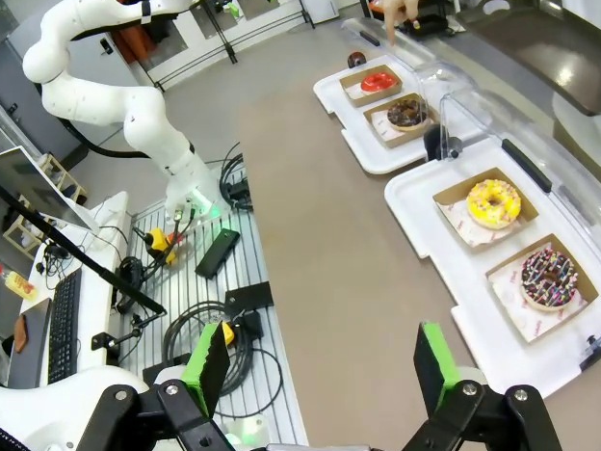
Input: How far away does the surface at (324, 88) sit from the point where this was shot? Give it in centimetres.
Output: 94.0cm
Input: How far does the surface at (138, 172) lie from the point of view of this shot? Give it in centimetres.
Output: 300.0cm
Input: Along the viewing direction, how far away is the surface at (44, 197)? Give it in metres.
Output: 0.856m
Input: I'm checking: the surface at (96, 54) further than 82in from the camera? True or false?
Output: True
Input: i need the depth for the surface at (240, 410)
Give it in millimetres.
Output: 636mm
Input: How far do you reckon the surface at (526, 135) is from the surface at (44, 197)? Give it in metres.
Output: 1.171m
